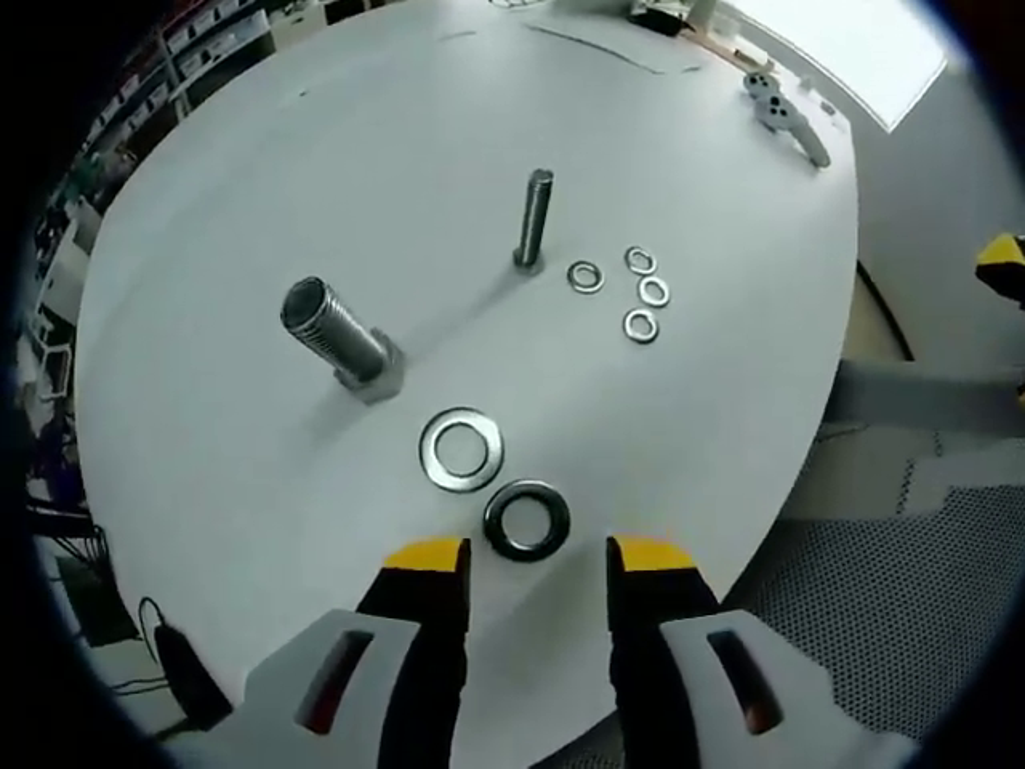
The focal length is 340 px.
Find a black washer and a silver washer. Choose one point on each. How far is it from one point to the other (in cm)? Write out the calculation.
Black washer: pixel (535, 489), depth ≈ 13.8 cm
Silver washer: pixel (454, 481), depth ≈ 13.6 cm
Gap in the image plane ≈ 3.4 cm
Depth gap = 13.8 − 13.6 = 0.2 cm
Total distance = √(gap in the image plane² + depth gap²) = √(3.4² + 0.2²) = 3.4 cm
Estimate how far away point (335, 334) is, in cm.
9.2
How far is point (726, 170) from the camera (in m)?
0.215
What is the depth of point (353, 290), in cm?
15.2
